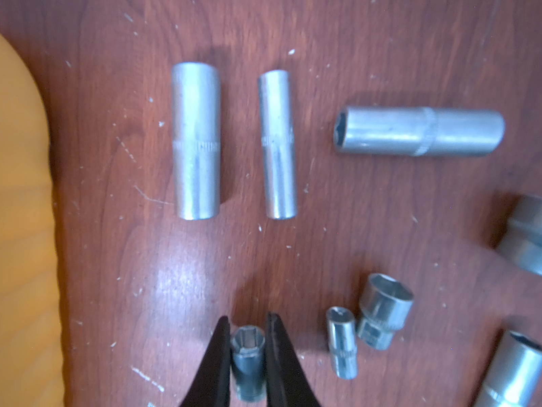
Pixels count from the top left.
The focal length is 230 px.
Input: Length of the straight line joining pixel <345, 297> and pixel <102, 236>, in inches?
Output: 4.2
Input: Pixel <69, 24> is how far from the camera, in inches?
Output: 3.1
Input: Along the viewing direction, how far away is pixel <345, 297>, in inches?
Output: 3.9
